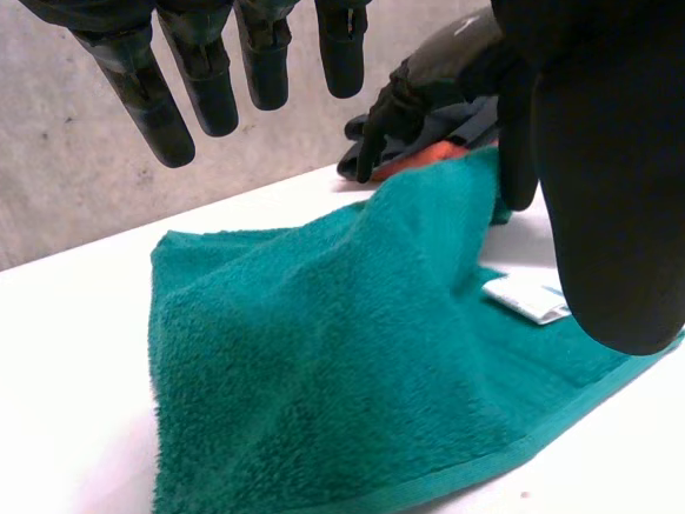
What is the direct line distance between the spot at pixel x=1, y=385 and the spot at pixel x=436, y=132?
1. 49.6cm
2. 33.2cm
1
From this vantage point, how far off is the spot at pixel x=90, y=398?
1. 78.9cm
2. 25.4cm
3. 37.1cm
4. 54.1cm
2
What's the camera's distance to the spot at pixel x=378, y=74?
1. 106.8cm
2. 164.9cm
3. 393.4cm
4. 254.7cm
1
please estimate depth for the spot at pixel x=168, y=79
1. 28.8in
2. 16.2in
1
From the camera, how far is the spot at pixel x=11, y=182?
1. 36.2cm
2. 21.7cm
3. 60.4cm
3
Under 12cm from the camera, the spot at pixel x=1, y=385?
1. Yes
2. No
2
